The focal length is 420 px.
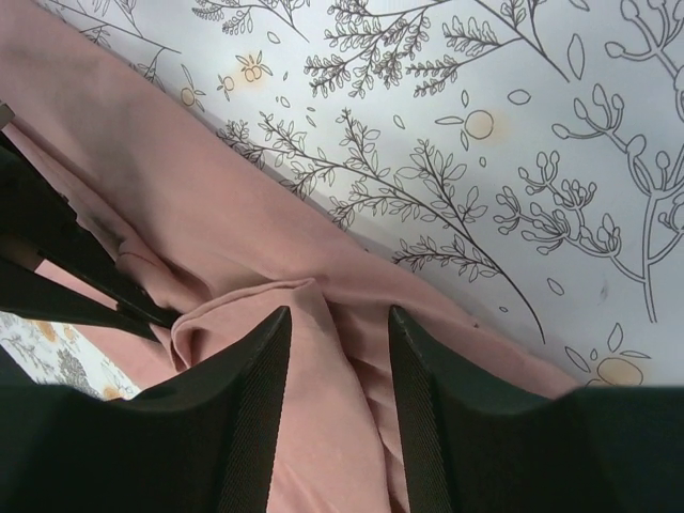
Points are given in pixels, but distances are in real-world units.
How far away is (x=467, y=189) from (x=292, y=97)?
3.05 inches

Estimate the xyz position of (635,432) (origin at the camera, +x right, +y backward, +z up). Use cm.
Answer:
(2.2, -3.1, -1.3)

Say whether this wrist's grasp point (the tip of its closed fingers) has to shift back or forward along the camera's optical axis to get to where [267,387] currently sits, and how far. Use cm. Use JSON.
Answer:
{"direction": "back", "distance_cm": 4.9}

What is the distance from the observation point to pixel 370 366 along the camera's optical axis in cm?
17.0

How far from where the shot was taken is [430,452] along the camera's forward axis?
0.075 m

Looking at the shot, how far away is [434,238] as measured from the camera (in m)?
0.155

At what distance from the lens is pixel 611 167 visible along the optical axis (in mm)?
119

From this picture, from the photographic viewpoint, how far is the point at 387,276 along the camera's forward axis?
0.506 feet

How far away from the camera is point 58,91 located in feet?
0.757

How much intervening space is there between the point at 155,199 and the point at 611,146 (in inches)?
7.56

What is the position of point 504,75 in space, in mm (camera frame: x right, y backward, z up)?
(49, -125, 56)

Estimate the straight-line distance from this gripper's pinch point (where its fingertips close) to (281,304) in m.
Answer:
0.028

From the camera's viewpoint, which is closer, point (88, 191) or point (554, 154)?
point (554, 154)

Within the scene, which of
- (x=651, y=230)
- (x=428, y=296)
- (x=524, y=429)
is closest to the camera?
(x=524, y=429)

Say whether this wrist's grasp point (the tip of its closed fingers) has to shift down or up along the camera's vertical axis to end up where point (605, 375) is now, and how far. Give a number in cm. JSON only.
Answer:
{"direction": "down", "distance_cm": 1.9}

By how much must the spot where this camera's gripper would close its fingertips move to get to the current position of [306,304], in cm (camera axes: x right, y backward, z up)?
(-1.2, -1.1, 0.3)

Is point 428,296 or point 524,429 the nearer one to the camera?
point 524,429

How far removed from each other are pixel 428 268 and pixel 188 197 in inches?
4.45

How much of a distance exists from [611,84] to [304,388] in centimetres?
15.7

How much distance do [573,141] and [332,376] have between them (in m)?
0.122

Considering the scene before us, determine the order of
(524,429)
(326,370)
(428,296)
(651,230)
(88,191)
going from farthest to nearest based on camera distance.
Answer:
(88,191) > (326,370) > (428,296) > (651,230) > (524,429)

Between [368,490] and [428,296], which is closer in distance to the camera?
[428,296]

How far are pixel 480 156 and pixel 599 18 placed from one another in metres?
0.046

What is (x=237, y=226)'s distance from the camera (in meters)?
0.178

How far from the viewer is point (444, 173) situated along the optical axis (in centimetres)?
14.5

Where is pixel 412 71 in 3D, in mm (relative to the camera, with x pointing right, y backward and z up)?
(23, -138, 63)

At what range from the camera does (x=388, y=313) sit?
0.152m
